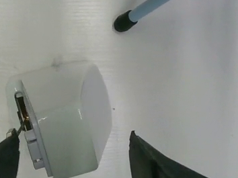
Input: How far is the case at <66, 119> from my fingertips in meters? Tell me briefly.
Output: Approximately 0.024 m.
